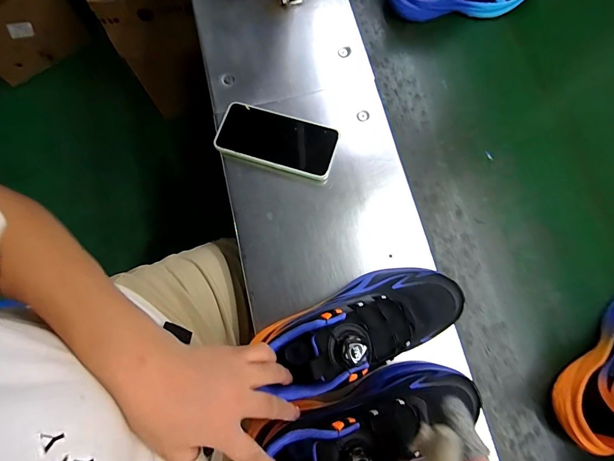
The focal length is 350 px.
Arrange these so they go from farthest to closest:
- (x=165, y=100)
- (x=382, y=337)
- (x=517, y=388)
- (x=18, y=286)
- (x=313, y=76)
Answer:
(x=165, y=100) > (x=313, y=76) > (x=517, y=388) > (x=382, y=337) > (x=18, y=286)

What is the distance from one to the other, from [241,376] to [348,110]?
377mm

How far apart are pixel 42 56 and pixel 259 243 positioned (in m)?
1.36

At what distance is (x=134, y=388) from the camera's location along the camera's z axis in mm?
228

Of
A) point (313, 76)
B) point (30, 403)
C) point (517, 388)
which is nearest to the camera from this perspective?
point (30, 403)

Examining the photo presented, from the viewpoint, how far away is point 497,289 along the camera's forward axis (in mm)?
463

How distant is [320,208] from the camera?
0.46 metres

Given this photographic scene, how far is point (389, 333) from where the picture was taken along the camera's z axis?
33.9cm

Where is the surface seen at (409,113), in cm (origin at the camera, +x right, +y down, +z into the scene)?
(15.1, -17.2, 51.6)

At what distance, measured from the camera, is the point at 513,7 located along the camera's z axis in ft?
1.81

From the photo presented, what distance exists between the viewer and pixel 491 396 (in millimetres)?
431

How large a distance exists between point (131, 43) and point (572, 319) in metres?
1.12

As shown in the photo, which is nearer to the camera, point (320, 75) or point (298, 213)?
point (298, 213)

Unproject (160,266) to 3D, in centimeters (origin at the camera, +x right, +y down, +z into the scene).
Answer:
(-19.9, 4.9, 46.2)

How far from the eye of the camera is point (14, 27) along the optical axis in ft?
3.60

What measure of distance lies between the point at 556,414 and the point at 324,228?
0.34 meters

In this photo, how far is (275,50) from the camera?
1.705 ft

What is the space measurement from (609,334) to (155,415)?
50.1cm

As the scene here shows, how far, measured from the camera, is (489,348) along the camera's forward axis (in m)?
0.44

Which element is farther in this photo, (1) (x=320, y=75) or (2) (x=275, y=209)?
(1) (x=320, y=75)

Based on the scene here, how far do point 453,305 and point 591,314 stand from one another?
216mm

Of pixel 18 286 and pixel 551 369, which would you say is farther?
pixel 551 369

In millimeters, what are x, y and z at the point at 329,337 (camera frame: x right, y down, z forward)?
(20, 96, 312)
